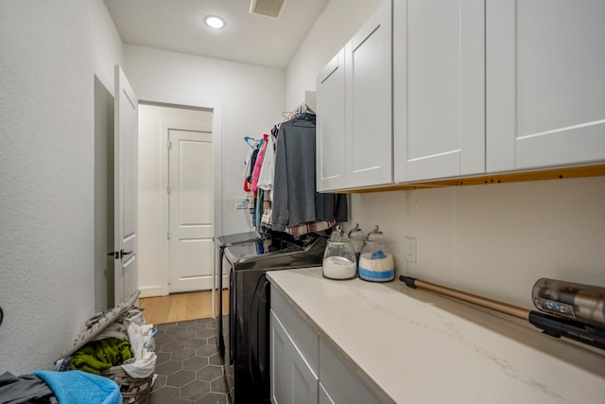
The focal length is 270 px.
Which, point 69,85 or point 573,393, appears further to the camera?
point 69,85

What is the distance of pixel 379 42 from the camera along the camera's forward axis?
105 centimetres

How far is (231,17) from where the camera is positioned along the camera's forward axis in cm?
218

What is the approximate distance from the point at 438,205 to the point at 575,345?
57 cm

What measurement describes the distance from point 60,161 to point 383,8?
1.59 m

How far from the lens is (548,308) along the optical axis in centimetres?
67

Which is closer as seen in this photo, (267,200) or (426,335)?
(426,335)

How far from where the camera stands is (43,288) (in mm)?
1160

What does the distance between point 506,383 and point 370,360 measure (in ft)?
0.89

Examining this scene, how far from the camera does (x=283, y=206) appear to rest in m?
1.62

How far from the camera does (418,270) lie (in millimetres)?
1235

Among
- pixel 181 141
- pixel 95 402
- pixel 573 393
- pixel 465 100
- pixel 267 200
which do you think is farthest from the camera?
pixel 181 141

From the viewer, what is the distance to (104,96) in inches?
80.5

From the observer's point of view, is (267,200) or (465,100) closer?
(465,100)

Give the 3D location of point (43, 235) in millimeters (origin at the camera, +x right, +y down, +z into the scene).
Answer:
(-1097, 140, 1160)

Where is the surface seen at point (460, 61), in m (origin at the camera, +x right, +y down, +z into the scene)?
(0.42, -0.37, 0.73)

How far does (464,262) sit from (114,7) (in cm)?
283

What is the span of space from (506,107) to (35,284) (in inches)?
66.5

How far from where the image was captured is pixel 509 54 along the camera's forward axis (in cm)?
61

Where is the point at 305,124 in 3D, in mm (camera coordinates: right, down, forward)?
(21, -486, 1721)

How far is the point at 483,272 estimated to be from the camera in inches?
37.2

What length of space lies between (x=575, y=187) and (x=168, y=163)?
3.86 metres

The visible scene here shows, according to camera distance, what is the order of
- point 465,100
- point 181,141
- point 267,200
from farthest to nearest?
point 181,141 > point 267,200 > point 465,100
